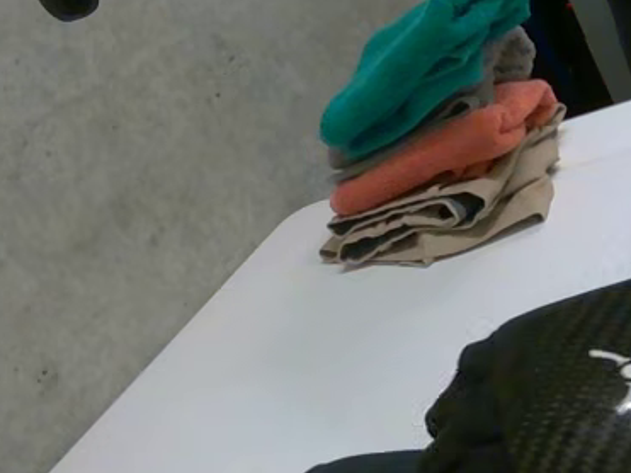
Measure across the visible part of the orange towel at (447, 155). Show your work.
Actual span ≈ 23.2 cm
Edge pixels: (354, 214), (551, 90)
Span in the image = sqrt((551 - 354)^2 + (214 - 90)^2) = 233 px
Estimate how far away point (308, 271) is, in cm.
76.2
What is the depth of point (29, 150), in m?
0.732
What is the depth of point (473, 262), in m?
0.581
